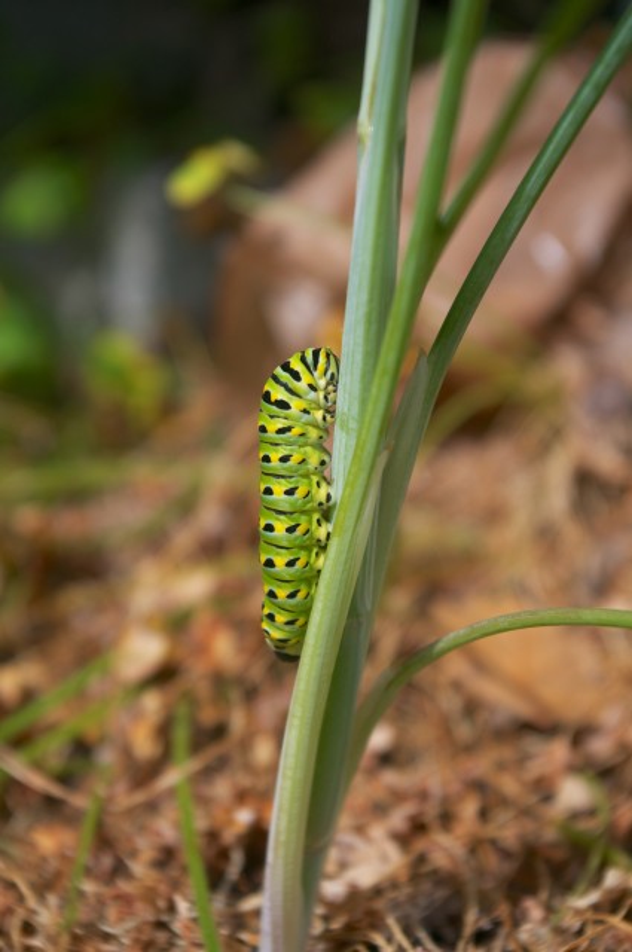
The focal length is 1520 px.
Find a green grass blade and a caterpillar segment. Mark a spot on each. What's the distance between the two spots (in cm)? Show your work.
Green grass blade: at (82, 859), depth ≈ 21.8 cm
Caterpillar segment: at (295, 493), depth ≈ 19.1 cm
Offset in the image plane ≈ 6.1 cm
Depth offset = 21.8 − 19.1 = 2.7 cm
Straight-line distance = √(offset in the image plane² + depth offset²) = √(6.1² + 2.7²) = 6.7 cm
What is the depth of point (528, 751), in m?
0.27
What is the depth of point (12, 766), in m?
0.26
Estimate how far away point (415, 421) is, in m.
0.18
